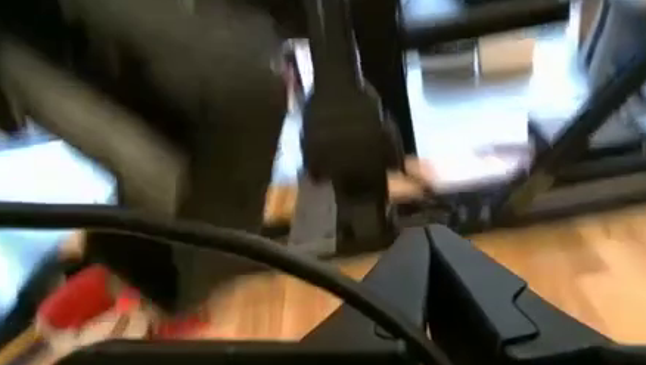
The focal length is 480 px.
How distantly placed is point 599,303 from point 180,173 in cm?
39.4

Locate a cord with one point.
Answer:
(188, 237)

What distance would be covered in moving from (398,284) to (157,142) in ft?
0.156

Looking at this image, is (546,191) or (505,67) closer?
(546,191)

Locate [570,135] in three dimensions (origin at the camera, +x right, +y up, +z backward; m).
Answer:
(0.233, 0.044, -0.428)

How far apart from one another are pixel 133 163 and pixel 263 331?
1.233 feet

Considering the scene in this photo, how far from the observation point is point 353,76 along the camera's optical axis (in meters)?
0.417

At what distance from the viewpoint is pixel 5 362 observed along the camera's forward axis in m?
0.462

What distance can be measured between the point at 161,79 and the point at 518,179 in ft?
1.393

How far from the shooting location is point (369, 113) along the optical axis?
1.368 ft

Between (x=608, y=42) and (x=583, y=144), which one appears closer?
(x=583, y=144)

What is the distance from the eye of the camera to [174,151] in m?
0.083

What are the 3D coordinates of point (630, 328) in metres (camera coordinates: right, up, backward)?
(0.234, -0.112, -0.344)

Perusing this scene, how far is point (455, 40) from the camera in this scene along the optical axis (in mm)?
781

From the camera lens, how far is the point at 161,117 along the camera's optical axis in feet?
0.282

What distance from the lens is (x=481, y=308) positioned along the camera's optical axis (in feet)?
0.209

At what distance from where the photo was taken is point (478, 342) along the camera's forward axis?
6.1 cm

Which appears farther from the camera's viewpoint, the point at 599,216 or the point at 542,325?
the point at 599,216
